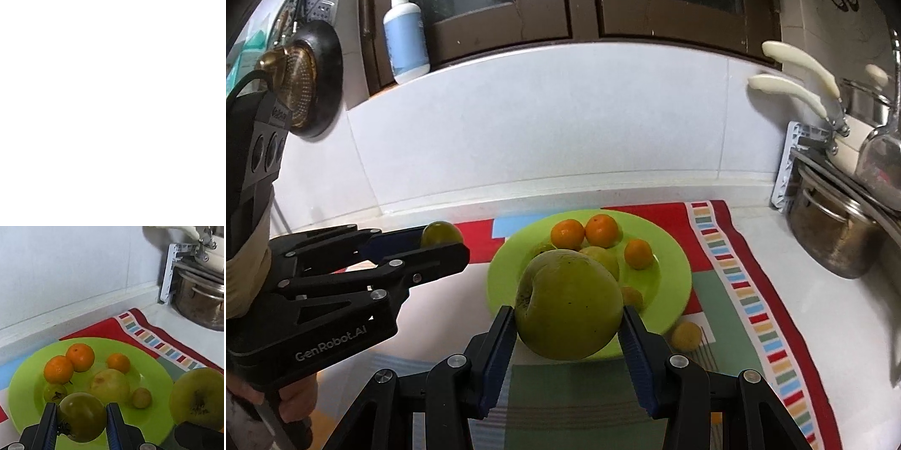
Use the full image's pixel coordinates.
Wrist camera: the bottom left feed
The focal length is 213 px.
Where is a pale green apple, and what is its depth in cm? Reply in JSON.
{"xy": [110, 386], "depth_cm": 24.0}
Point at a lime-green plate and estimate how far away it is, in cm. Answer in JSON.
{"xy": [157, 407], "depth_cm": 25.2}
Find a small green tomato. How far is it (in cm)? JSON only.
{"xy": [82, 421], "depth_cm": 10.4}
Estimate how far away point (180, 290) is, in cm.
47.3
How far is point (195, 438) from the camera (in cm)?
11.0
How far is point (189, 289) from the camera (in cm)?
43.3
